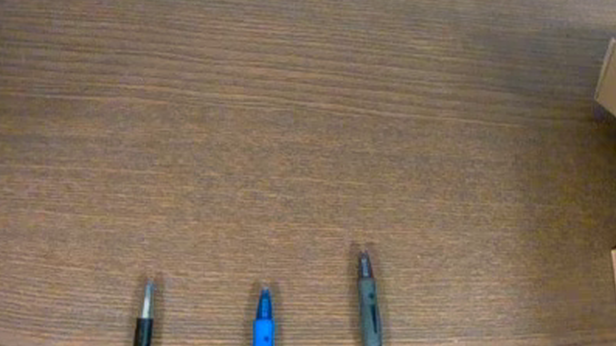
Less than 7.2 inches from the camera: is that where the spot at pixel (x=41, y=276) is? (Y/N)
Answer:
N
Work out how far the spot at pixel (x=163, y=275) is from the camera's viewpoint. Measure in inches.
Answer:
11.4
How much distance separates the camera from the spot at pixel (x=581, y=123)? Measure in inches.
Answer:
12.7
Distance of the spot at pixel (x=540, y=3) from the lens? Measure in inches.
Answer:
13.7
Camera-to-spot at pixel (x=534, y=298) range? Measure in inches.
Answer:
11.4
From this vantage point, how far off is the spot at pixel (x=515, y=264)? Measure in inches.
Answer:
11.7
Need depth of the spot at pixel (x=343, y=169) from the camera. Measure in inches.
Answer:
12.2
